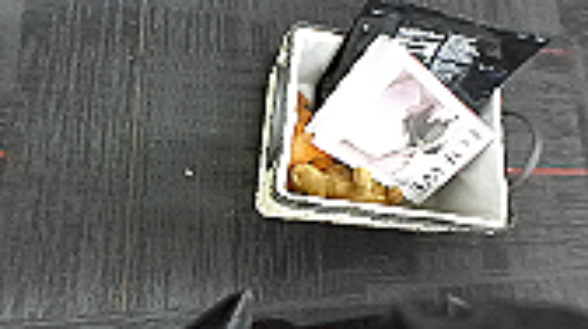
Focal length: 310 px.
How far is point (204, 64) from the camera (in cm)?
59.9
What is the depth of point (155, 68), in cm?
57.5
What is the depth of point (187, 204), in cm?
55.0
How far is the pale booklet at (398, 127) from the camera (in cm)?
44.7
